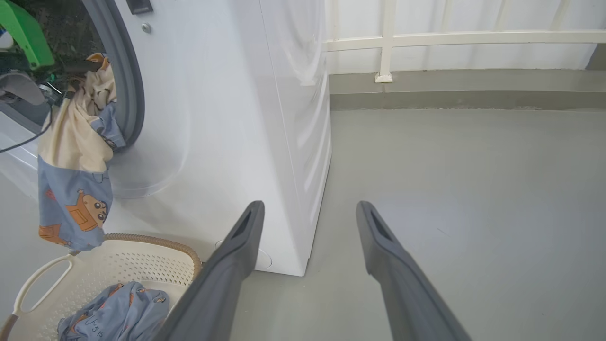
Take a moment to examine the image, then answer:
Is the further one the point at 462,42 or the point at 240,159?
the point at 462,42

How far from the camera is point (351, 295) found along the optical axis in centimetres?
40.5

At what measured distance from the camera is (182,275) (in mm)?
427

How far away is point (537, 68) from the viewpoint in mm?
880

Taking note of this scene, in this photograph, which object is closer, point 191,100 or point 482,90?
point 191,100

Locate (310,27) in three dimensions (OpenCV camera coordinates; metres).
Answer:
(0.014, -0.225, 0.361)

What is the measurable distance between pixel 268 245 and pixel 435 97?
0.819 m

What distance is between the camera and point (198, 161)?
0.882ft

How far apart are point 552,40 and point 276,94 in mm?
1098

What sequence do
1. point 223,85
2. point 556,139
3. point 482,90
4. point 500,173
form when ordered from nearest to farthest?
point 223,85
point 500,173
point 556,139
point 482,90

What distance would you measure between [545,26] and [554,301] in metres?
0.926

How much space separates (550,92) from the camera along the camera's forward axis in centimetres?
75.5

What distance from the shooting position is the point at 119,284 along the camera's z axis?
45.5cm

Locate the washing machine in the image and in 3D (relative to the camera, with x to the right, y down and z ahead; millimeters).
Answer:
(227,118), at (-71, -49, 220)

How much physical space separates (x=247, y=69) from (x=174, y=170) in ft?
0.603

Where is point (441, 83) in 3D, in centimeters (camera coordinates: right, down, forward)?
(53.7, -33.5, 87.4)

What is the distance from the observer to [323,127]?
1.727 feet

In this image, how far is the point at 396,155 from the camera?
68.5cm
